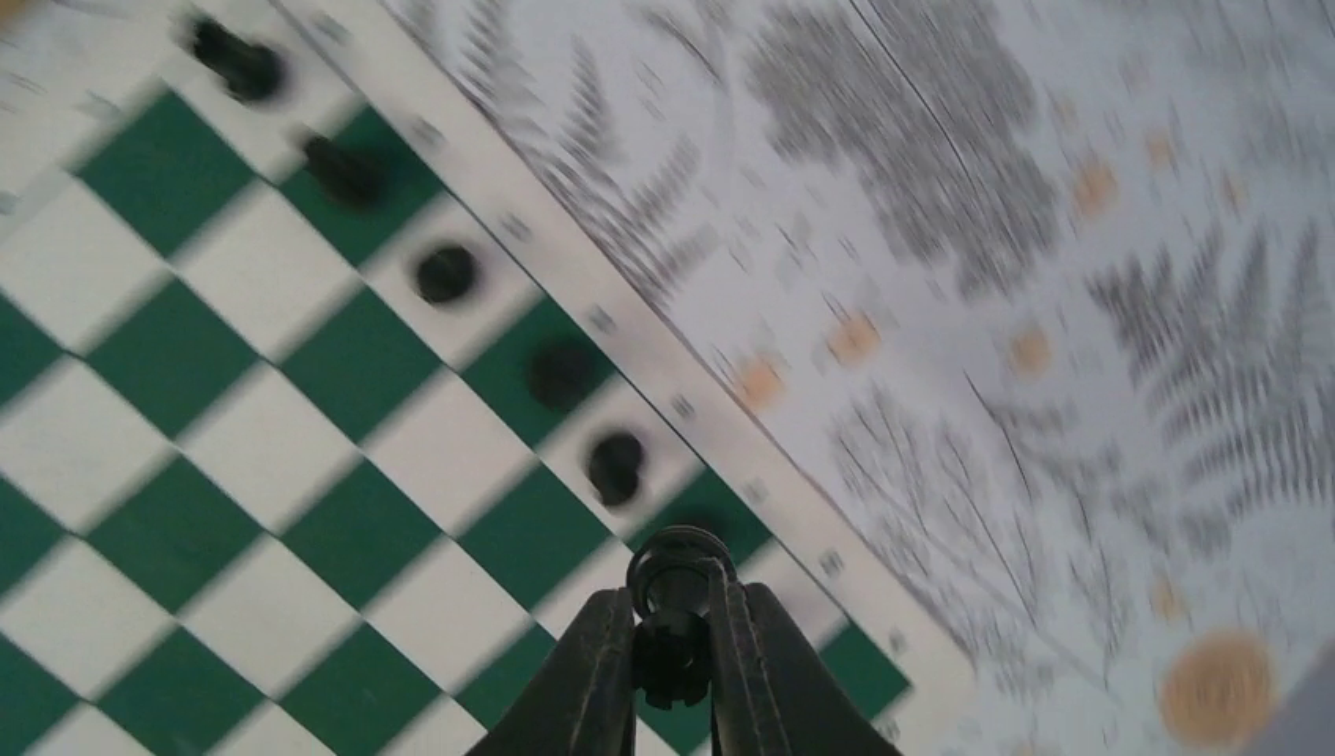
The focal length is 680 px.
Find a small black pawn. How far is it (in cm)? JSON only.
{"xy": [614, 465], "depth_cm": 20.7}
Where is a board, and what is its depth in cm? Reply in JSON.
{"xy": [312, 539], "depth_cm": 20.5}
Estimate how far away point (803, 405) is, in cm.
22.1
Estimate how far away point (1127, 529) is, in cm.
24.1
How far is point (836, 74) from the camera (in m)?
0.211
